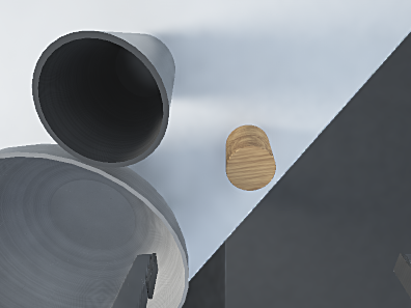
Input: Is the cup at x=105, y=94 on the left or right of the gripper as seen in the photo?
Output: left
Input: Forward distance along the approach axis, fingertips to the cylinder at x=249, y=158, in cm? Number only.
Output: 10.8
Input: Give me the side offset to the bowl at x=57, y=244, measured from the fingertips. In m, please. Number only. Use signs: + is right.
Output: -0.185
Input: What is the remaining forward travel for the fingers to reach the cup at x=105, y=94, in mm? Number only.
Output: 122
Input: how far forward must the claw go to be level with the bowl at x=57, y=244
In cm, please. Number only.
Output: 14.8
